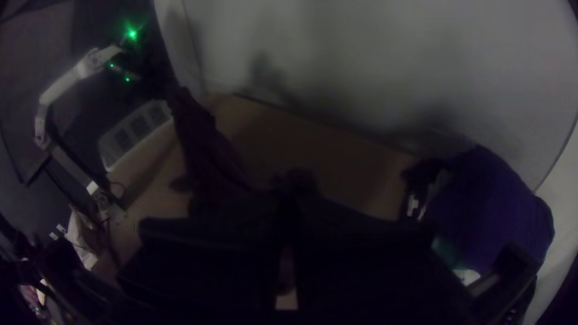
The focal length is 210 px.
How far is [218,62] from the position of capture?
3.473 ft

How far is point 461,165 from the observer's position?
0.854 feet

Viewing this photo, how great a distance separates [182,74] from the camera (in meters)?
1.48

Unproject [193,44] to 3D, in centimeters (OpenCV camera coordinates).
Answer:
(-60.9, -59.5, 111.5)

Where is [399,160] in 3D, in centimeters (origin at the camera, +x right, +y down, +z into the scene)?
(31.0, 6.3, 52.4)

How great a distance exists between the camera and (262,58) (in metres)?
0.84

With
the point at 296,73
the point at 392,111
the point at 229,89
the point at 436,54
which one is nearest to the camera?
the point at 436,54

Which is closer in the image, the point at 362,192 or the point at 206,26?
the point at 362,192

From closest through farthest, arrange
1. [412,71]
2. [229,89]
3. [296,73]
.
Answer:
[412,71], [296,73], [229,89]

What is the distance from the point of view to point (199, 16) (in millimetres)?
918

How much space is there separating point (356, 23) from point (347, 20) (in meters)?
0.03

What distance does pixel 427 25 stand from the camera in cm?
39.4

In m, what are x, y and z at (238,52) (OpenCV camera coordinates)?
(-0.247, -0.410, 0.913)

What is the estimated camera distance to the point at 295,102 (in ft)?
2.89

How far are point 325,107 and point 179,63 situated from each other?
1273 millimetres

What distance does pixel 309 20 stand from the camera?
60.6 cm

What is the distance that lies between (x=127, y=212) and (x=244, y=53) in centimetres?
81.1

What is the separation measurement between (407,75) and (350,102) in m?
0.24

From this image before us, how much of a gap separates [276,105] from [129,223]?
79.0cm

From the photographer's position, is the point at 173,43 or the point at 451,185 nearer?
the point at 451,185

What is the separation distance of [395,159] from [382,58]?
301mm

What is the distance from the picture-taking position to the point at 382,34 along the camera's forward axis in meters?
0.49

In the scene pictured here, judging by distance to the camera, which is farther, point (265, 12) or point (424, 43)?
point (265, 12)
